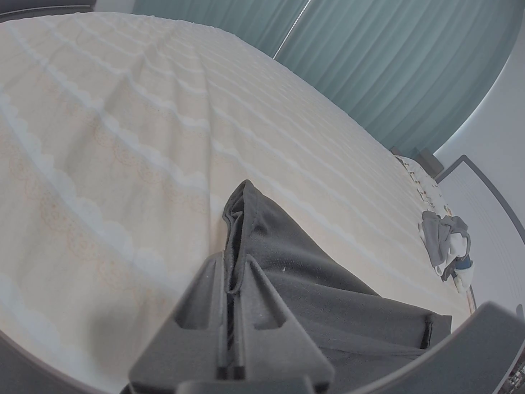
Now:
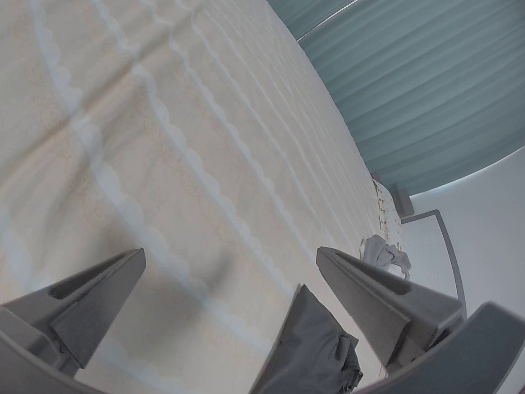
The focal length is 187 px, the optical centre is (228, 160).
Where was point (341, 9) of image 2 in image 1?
[301, 12]
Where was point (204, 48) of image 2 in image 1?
[238, 130]
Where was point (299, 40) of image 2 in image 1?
[276, 57]
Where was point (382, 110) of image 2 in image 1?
[376, 88]
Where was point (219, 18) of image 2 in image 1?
[224, 83]
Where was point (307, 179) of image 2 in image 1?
[365, 207]
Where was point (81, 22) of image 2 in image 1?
[120, 170]
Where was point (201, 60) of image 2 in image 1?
[246, 149]
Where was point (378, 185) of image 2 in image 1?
[402, 159]
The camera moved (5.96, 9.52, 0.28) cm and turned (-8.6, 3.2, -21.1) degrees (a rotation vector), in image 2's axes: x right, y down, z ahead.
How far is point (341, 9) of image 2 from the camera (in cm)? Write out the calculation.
Same point in image 1: (301, 12)
Lens distortion: too large to triangulate
Estimated depth ~ 101.6 cm
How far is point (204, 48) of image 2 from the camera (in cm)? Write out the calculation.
Same point in image 1: (238, 130)
Lens distortion: too large to triangulate
Estimated depth ~ 25.9 cm
